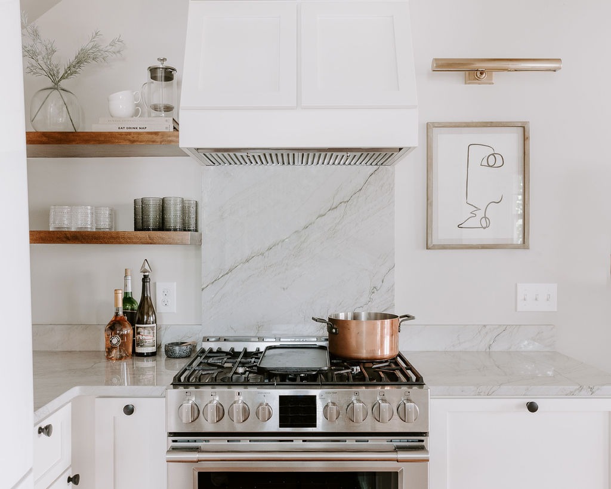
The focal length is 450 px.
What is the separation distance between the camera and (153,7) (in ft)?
6.66

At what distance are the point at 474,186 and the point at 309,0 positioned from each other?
40.6 inches

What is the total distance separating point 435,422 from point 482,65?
145cm

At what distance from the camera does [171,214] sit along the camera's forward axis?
1879 millimetres

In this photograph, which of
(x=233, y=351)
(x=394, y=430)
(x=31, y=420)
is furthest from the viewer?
(x=233, y=351)

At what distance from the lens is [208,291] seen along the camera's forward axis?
198 centimetres

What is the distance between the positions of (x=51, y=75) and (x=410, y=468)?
201cm

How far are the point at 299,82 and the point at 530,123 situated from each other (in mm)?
1097

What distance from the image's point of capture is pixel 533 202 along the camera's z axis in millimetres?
2010

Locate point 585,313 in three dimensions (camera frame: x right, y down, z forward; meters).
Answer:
(1.25, 0.31, 2.02)

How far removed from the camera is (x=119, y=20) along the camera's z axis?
203 centimetres

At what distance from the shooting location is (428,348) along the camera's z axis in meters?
2.00

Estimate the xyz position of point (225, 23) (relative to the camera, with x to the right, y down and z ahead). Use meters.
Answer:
(-0.29, -0.81, 1.67)

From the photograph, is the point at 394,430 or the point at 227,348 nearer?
the point at 394,430

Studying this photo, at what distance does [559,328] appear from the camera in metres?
2.01

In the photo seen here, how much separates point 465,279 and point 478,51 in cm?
102

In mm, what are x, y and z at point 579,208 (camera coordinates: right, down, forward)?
(1218, -159, 2008)

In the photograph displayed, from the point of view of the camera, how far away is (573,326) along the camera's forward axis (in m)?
2.02

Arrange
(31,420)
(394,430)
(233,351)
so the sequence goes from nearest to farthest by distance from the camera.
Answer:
(31,420) → (394,430) → (233,351)

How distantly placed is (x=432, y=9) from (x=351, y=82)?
739 millimetres

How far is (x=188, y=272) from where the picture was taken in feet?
6.71

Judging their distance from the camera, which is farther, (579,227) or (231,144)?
(579,227)

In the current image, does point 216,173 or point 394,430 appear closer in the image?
point 394,430
